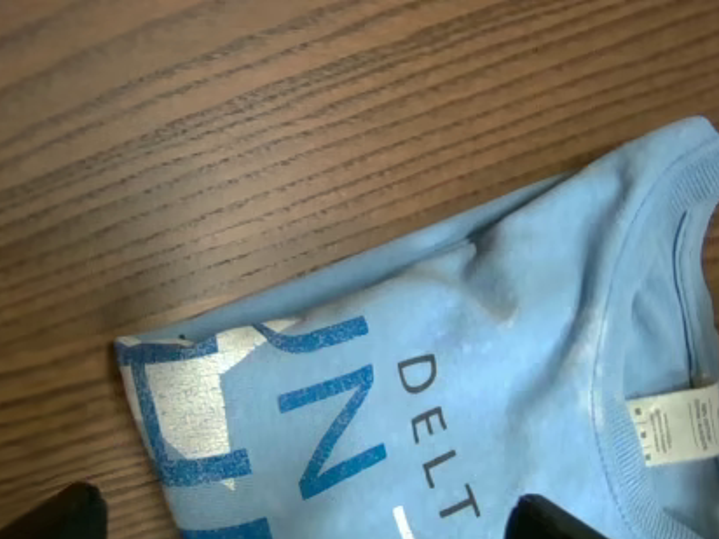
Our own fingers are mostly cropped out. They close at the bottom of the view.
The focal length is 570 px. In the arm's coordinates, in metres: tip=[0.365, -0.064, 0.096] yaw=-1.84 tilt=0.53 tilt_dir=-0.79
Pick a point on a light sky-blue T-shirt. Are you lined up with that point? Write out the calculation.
Light sky-blue T-shirt: at (400, 393)
Where the gripper would land: (228, 419)
Offset right in the image ≈ 0.063 m
Offset up in the image ≈ 0.006 m
Image right, in the arm's axes = (cos(yaw), sin(yaw)) = (cos(-1.84), sin(-1.84)) = (-0.266, -0.964)
Image up, in the arm's axes = (-sin(yaw), cos(yaw)) = (0.964, -0.266)
Move = offset right · image right + offset up · image up = 0.063 · (-0.266, -0.964) + 0.006 · (0.964, -0.266) = (-0.011, -0.062) m
Goal = tip + move = (0.365, -0.064) + (-0.011, -0.062) = (0.354, -0.126) m
Length of the move = √((-0.011)² + (-0.062)²) = 0.063 m
Lined up (within 0.02 m)? 0.063 ≥ 0.02, so no
